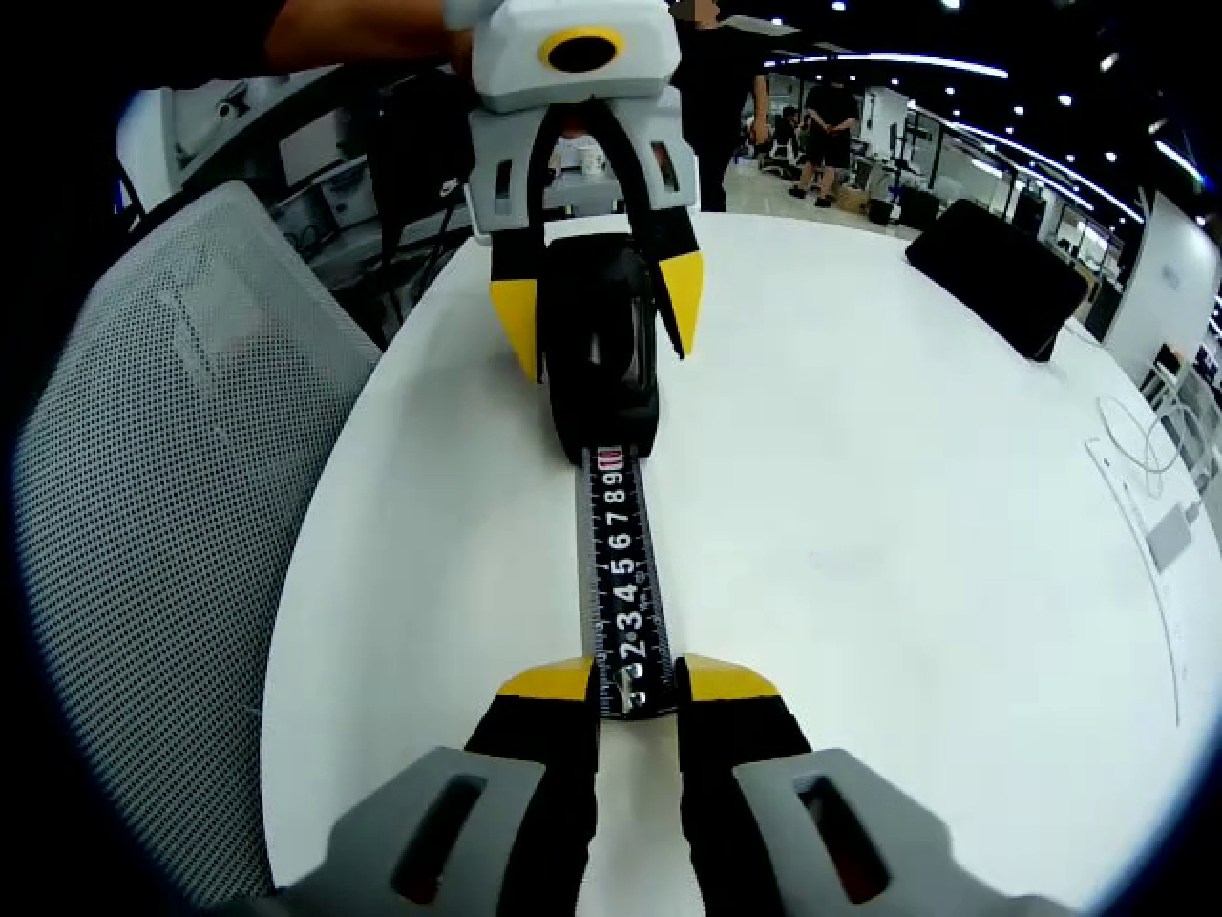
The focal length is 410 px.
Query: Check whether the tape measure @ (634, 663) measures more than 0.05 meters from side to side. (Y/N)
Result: N.
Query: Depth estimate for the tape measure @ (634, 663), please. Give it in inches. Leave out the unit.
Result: 5
